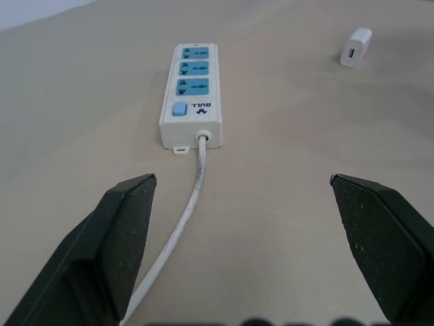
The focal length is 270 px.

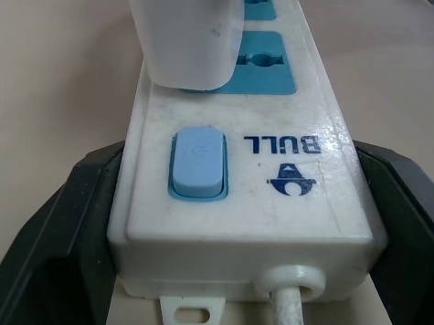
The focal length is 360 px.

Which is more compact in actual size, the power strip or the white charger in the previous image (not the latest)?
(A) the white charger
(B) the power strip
(A) the white charger

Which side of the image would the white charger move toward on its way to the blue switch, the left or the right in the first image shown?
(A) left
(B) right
(A) left

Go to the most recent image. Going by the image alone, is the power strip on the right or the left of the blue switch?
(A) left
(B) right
(B) right

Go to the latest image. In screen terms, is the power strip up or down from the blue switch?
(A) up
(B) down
(B) down

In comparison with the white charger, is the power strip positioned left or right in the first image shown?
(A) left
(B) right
(A) left

